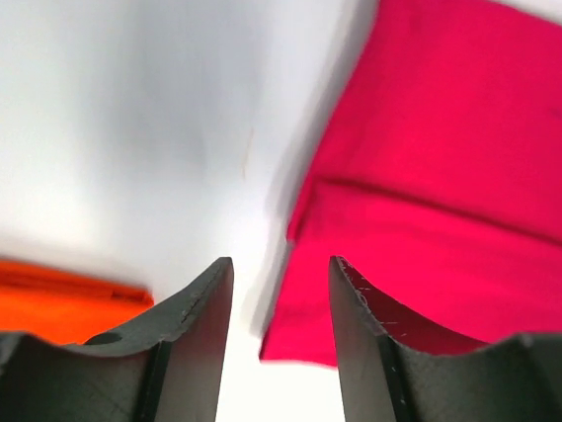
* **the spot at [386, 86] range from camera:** 163mm
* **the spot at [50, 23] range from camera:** 154mm
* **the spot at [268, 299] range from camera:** 220mm
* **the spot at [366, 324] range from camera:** 84mm
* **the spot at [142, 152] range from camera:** 179mm
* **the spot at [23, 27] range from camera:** 154mm
